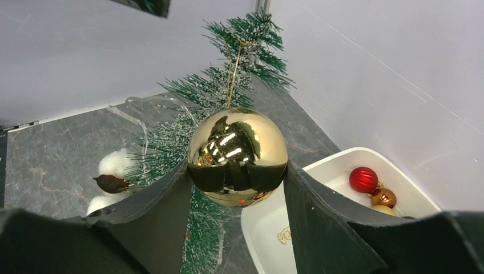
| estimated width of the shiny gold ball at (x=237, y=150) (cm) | 5 |
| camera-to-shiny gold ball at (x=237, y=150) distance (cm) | 12 |
